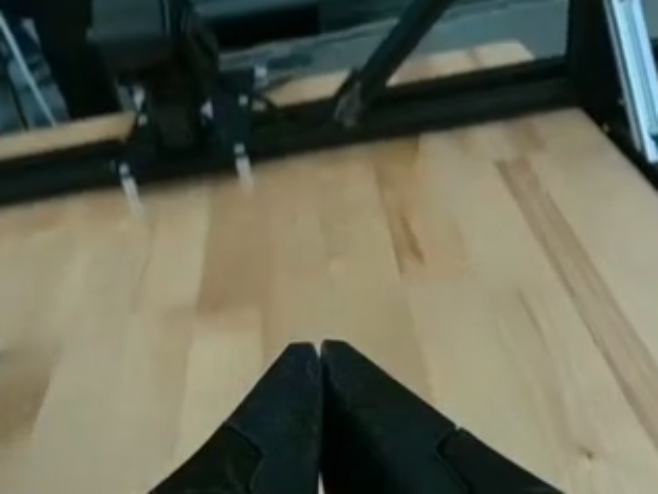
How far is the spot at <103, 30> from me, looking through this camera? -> 53.6 cm from the camera.
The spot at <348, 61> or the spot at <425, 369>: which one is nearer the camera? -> The spot at <425, 369> is nearer the lens.
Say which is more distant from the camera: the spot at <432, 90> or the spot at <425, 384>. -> The spot at <432, 90>.
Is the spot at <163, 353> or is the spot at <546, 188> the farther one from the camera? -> That's the spot at <546, 188>.
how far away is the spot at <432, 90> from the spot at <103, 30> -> Looks like 30.0 cm.
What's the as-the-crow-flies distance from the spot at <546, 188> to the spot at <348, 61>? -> About 30.9 cm, straight-line.
